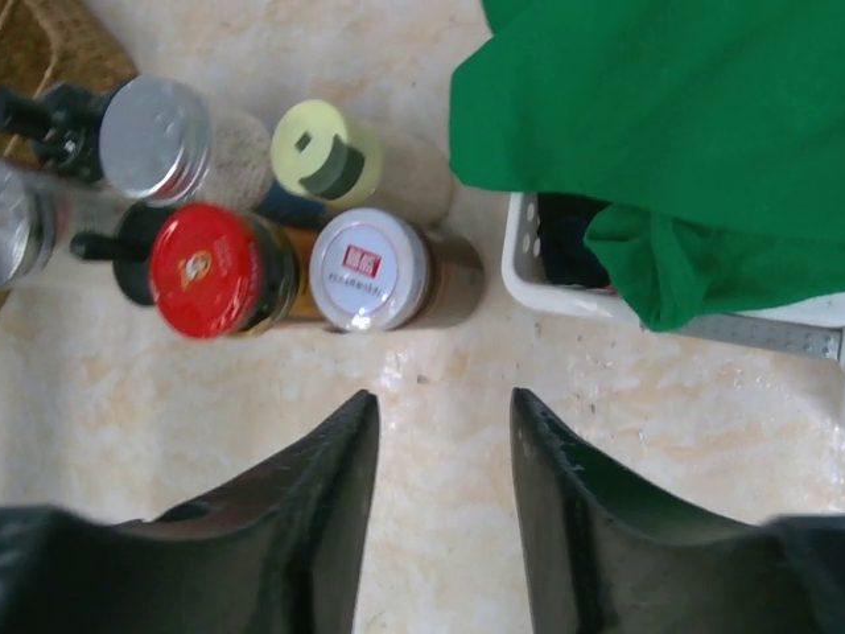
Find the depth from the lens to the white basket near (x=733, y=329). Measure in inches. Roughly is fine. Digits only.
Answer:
9
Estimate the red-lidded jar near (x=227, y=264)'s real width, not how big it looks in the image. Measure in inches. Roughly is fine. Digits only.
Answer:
3
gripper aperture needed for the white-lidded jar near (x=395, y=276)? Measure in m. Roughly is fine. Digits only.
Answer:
0.05
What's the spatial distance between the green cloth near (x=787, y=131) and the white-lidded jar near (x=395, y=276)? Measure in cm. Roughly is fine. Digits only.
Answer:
17
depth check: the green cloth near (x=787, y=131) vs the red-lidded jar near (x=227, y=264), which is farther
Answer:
red-lidded jar
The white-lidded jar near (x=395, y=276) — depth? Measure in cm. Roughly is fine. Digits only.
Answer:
27
